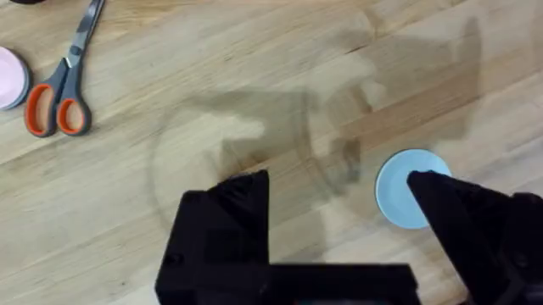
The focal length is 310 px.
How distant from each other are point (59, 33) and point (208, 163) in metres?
0.25

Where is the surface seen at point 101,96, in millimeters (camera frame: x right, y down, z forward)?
(-222, -79, 409)

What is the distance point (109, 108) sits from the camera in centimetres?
41.1

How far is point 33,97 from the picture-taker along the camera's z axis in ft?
1.28

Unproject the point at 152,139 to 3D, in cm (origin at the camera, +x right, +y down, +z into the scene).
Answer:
(-15.7, -2.2, 41.7)

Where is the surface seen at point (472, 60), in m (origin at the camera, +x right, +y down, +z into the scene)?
(0.291, -0.136, 0.442)

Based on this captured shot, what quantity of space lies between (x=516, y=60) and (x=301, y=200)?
371 mm

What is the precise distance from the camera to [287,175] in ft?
1.42

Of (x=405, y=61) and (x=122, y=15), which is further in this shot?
(x=405, y=61)

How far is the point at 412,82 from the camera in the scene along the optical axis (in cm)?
43.8

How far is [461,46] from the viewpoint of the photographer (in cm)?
44.0

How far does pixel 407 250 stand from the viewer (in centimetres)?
45.3

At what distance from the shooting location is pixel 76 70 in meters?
0.40

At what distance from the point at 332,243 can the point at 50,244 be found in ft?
1.27

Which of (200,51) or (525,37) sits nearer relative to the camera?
(200,51)

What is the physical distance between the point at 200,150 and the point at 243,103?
8.6cm

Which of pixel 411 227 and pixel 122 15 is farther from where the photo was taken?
pixel 411 227

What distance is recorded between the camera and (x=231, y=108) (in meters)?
0.42

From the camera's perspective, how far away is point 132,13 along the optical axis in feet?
1.33

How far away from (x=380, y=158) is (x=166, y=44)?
0.33m

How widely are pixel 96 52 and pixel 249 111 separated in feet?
0.70
